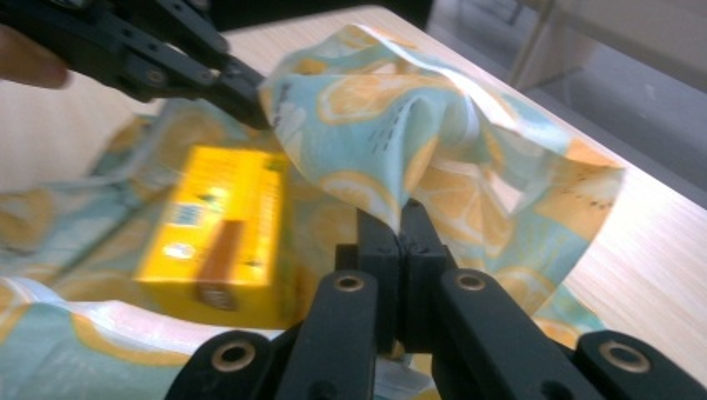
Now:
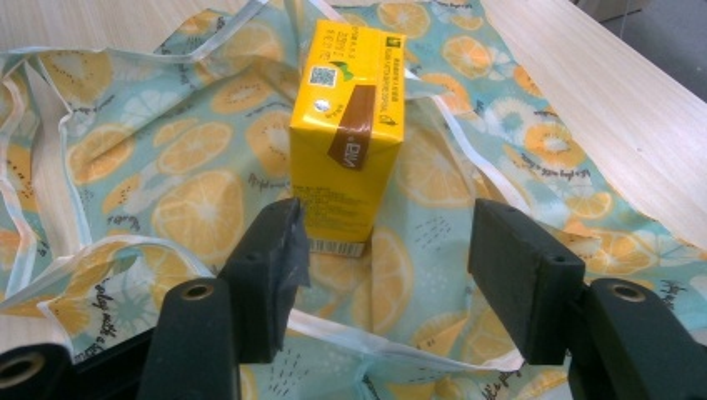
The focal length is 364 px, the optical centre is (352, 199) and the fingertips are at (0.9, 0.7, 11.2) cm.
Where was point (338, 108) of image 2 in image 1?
[198, 252]
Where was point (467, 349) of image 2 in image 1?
out of view
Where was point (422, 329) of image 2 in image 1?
out of view
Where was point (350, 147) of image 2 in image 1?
[214, 294]
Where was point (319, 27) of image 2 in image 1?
[198, 157]
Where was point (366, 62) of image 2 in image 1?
[239, 192]
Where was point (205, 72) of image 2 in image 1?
[140, 187]
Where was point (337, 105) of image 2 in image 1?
[198, 248]
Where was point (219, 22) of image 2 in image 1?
[148, 129]
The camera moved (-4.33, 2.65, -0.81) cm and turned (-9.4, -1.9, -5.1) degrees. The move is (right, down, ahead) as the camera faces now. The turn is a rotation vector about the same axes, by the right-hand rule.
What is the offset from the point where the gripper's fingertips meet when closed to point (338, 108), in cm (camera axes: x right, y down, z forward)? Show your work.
In image 1: (198, 252)
Lens distortion: small
Corrected for the turn = (198, 252) rotated by (9.4, 1.9, 5.1) degrees = (212, 179)
Disparity in x = 212 - 338 = -126 px
Pixels from centre = 212 - 352 = -140 px
Depth = (focal length * move right - pixels from centre * move ahead) / disparity = (364 * (-4.33) - (-140) * (-0.81)) / (-126) = (-1576.12 - 113.4) / (-126) = -1689.52 / (-126) = 13.4 cm
Right of the camera = (x - centre x) * depth / focal length = (338 - 352) * 13.4 / 364 = -0.5 cm
Down from the camera = (y - centre y) * depth / focal length = (108 - 199) * 13.4 / 364 = -3.4 cm
From the fingertips = (right, down, depth) - fingertips = (-0.5, -3.4, 13.4) - (0.9, 0.7, 11.2) = (-1.4, -4.1, 2.2) cm
Between the fingers? no
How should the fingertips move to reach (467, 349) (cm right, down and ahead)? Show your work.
In image 1: out of view, so can't triangulate
Estimated depth ~ 16.0 cm
Right of the camera = (x - centre x) * depth / focal length = (467 - 352) * 16.0 / 364 = 5.1 cm
Down from the camera = (y - centre y) * depth / focal length = (349 - 199) * 16.0 / 364 = 6.6 cm
From the fingertips = (right, down, depth) - fingertips = (5.1, 6.6, 16.0) - (0.9, 0.7, 11.2) = (4.2, 5.9, 4.8) cm
Between the fingers? no
